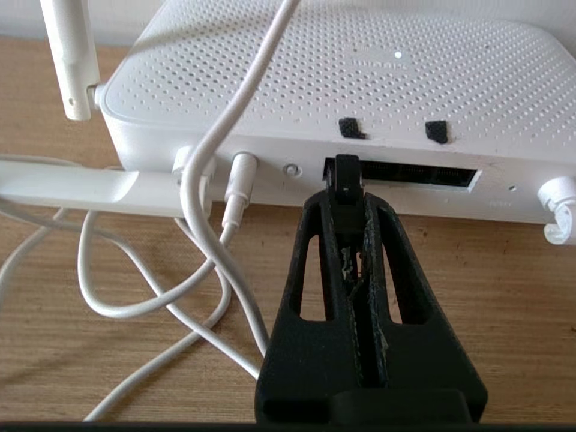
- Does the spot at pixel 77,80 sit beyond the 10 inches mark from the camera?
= no
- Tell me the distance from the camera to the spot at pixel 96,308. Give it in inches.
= 4.6
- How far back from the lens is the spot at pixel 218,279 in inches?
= 5.4
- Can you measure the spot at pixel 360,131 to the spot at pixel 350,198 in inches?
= 1.1
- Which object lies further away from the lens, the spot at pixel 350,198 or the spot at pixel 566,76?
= spot at pixel 566,76
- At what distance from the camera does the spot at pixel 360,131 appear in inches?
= 5.3
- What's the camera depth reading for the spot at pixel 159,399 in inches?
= 4.5
